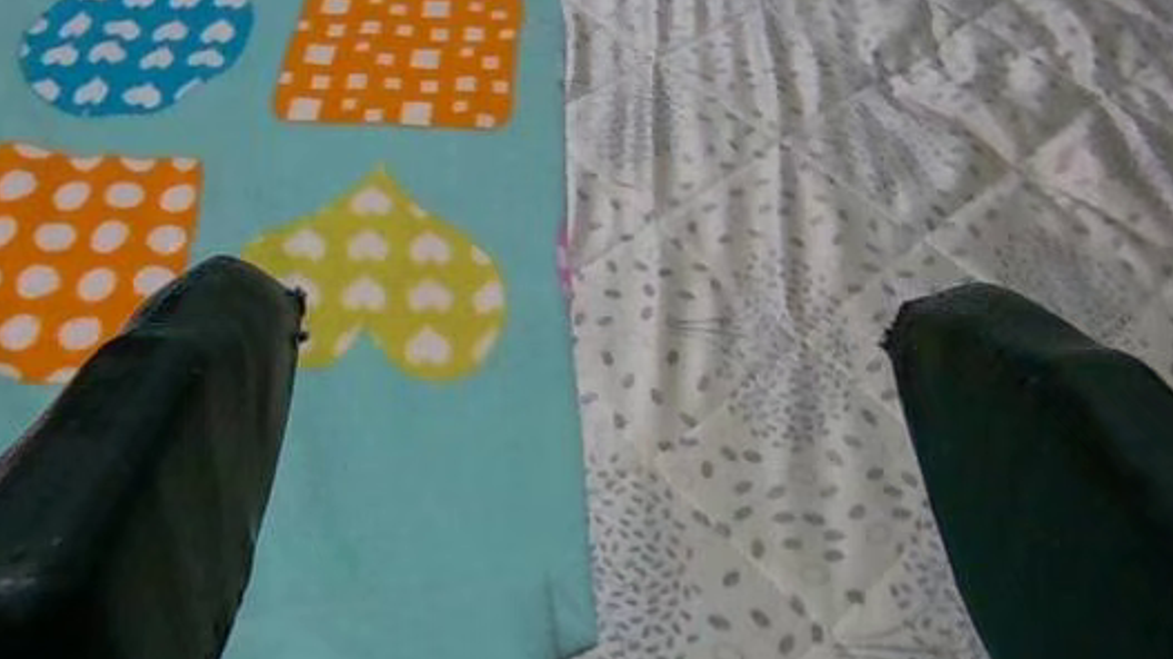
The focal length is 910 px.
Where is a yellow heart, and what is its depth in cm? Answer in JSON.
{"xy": [379, 266], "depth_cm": 44.2}
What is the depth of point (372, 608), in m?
0.342
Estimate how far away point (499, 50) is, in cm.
54.5
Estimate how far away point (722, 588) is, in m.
0.359
